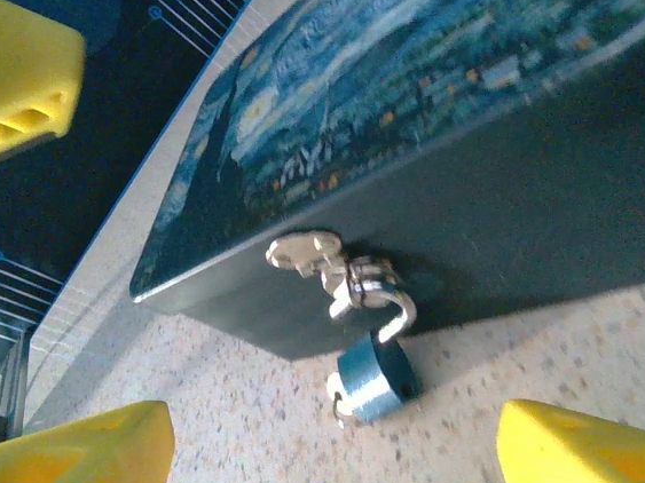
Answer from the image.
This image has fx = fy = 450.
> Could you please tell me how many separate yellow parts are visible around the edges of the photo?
There are three yellow parts.
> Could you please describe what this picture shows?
A dark box with a swirling blue painting on its top sits on a pale surface, with a silver metal piece and a small teal cylinder beside it and yellow gripper parts at the edges.
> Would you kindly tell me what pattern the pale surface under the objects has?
Small scattered speckles
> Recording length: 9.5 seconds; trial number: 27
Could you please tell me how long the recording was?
9.5 seconds
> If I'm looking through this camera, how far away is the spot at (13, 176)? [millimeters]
It's about 641 millimeters away.
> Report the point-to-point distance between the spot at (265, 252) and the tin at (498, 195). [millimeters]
My estimate is 59 millimeters.
